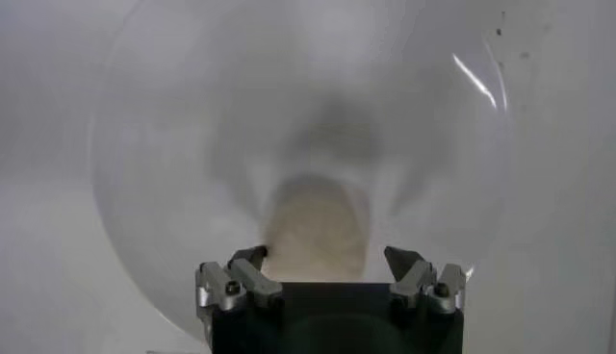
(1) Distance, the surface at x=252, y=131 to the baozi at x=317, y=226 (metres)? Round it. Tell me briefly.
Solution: ~0.09 meters
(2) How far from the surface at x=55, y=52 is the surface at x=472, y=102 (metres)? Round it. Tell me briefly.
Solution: Approximately 0.32 meters.
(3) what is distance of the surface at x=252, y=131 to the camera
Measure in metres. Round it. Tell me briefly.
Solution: That's 0.24 meters.
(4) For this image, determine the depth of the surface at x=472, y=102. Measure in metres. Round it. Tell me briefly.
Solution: The camera is 0.26 meters from the surface at x=472, y=102.
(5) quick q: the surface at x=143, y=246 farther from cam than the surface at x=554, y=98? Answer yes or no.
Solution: no
